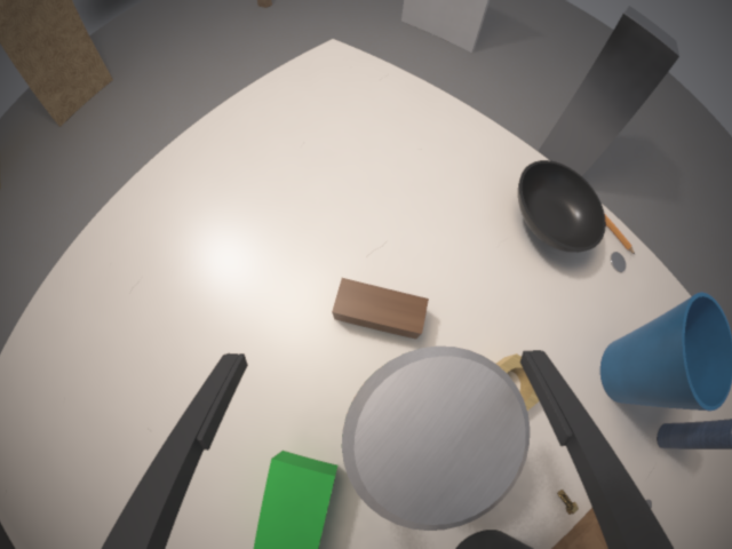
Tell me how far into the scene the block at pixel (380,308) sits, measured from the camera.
about 0.21 m
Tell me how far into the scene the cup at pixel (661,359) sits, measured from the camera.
about 0.14 m
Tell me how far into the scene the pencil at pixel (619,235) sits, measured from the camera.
about 0.26 m
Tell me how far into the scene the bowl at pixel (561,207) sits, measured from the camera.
about 0.27 m
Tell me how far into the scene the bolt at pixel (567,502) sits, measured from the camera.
about 0.17 m
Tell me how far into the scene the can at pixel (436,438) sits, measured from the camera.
about 0.09 m
